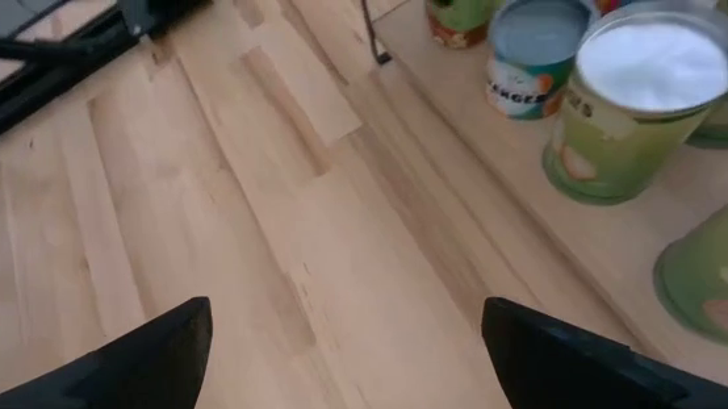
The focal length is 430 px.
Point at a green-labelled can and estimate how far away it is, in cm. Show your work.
Pixel: (632, 111)
Edge pixels: (581, 44), (686, 139)
Apparent span = sqrt((686 - 581)^2 + (139 - 44)^2) = 142 px
Real span ≈ 7.1 cm
Depth = focal length * real span / apparent span = 430 * 7.1 / 142 = 21.5 cm
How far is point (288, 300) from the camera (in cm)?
37.1
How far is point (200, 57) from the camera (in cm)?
52.4
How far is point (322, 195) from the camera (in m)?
0.400
